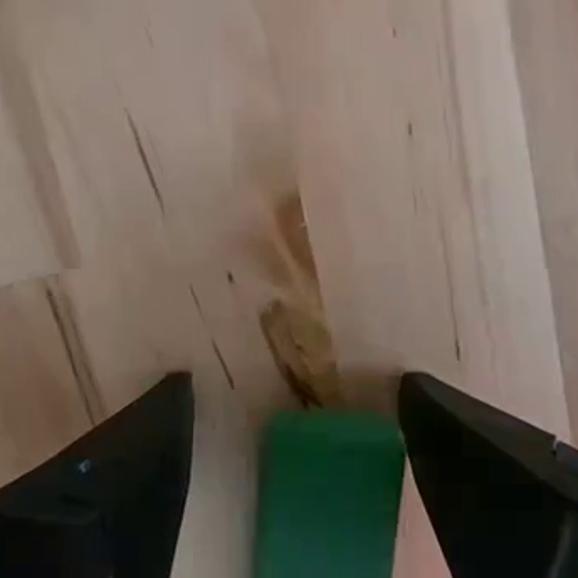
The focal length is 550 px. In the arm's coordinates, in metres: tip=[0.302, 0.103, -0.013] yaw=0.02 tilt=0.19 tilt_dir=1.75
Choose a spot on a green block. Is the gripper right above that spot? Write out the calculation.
Green block: at (330, 494)
Where the gripper would land: (309, 395)
Offset right in the image ≈ 0.003 m
Offset up in the image ≈ -0.013 m
Image right, in the arm's axes = (cos(yaw), sin(yaw)) = (cos(0.02), sin(0.02)) = (1.000, 0.020)
Image up, in the arm's axes = (-sin(yaw), cos(yaw)) = (-0.020, 1.000)
Move = offset right · image right + offset up · image up = 0.003 · (1.000, 0.020) + (-0.013) · (-0.020, 1.000) = (0.003, -0.013) m
Target = tip + move = (0.302, 0.103) + (0.003, -0.013) = (0.305, 0.090) m
Distance to move = √(0.003² + (-0.013)²) = 0.013 m
Lined up (within 0.02 m)? 0.013 < 0.02, so yes
